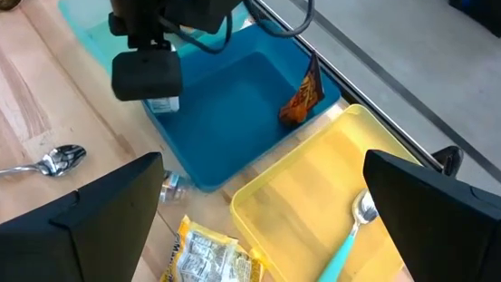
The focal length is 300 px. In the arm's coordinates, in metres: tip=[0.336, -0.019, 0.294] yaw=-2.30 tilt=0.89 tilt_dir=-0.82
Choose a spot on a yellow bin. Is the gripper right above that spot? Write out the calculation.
Yellow bin: at (290, 208)
Going straight down, the gripper lands at: (225, 249)
Offset right in the image ≈ 0.091 m
Offset up in the image ≈ 0.060 m
Image right, in the arm's axes = (cos(yaw), sin(yaw)) = (cos(-2.30), sin(-2.30)) = (-0.666, -0.746)
Image up, in the arm's axes = (-sin(yaw), cos(yaw)) = (0.746, -0.666)
Move = offset right · image right + offset up · image up = 0.091 · (-0.666, -0.746) + 0.060 · (0.746, -0.666) = (-0.016, -0.108) m
Target = tip + move = (0.336, -0.019) + (-0.016, -0.108) = (0.320, -0.127) m
Length of the move = √((-0.016)² + (-0.108)²) = 0.109 m
Lined up (within 0.02 m)? 0.109 ≥ 0.02, so no
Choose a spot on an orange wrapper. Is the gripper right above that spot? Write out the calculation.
Orange wrapper: at (310, 94)
Going straight down, the gripper lands at: (225, 249)
Offset right in the image ≈ 0.110 m
Offset up in the image ≈ 0.200 m
Image right, in the arm's axes = (cos(yaw), sin(yaw)) = (cos(-2.30), sin(-2.30)) = (-0.666, -0.746)
Image up, in the arm's axes = (-sin(yaw), cos(yaw)) = (0.746, -0.666)
Move = offset right · image right + offset up · image up = 0.110 · (-0.666, -0.746) + 0.200 · (0.746, -0.666) = (0.076, -0.215) m
Target = tip + move = (0.336, -0.019) + (0.076, -0.215) = (0.412, -0.234) m
Length of the move = √(0.076² + (-0.215)²) = 0.228 m
Lined up (within 0.02 m)? 0.228 ≥ 0.02, so no
